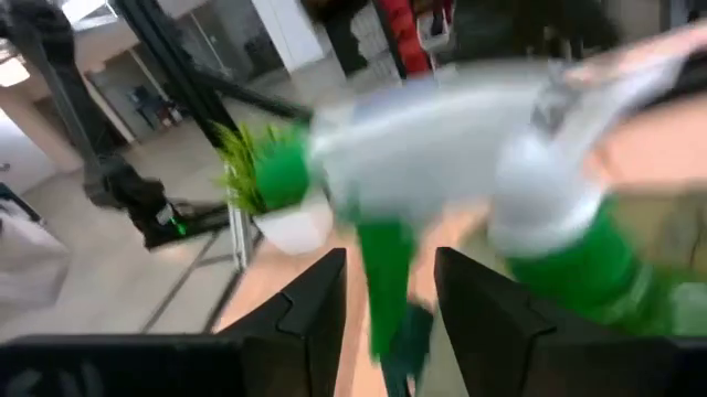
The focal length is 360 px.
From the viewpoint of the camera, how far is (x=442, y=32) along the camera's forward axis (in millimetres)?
2042

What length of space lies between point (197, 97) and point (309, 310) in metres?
0.457

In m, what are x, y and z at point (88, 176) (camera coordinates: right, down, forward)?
(-0.421, -0.039, 0.564)

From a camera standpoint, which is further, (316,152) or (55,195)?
(55,195)

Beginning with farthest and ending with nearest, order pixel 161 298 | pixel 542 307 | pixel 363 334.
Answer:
pixel 161 298 > pixel 363 334 > pixel 542 307

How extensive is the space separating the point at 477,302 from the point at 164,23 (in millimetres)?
477

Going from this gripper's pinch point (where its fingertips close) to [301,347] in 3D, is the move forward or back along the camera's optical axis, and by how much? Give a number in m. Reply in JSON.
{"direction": "back", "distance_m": 0.054}

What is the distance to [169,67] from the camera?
0.435m

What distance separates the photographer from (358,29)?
239.9 cm

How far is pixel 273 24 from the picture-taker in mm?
4241

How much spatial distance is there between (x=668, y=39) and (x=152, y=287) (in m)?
2.706

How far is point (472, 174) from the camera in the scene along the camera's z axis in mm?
92

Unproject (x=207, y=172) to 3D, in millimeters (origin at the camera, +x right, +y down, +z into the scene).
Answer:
(-1294, -256, 3143)

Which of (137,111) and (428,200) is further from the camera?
(137,111)

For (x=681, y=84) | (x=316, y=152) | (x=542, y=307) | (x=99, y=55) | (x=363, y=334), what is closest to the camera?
(x=542, y=307)

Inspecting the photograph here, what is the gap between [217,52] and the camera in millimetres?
4318

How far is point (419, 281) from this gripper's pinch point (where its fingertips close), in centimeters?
22.7

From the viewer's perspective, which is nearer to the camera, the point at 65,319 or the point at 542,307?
the point at 542,307

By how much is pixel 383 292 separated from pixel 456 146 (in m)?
0.049

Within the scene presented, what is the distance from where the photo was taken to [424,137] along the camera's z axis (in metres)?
0.088

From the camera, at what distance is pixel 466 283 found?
0.083m

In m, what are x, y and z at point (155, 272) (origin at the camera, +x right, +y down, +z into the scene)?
(-1.422, 0.509, 2.545)

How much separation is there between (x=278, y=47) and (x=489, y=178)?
475.2 centimetres

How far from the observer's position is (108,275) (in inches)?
112.56

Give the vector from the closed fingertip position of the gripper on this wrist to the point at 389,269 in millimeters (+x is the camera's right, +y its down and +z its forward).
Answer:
(0, 1, -4)

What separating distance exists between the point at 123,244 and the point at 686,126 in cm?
383.8

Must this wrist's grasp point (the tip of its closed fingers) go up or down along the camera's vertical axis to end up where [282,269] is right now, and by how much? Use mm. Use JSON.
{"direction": "down", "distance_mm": 63}
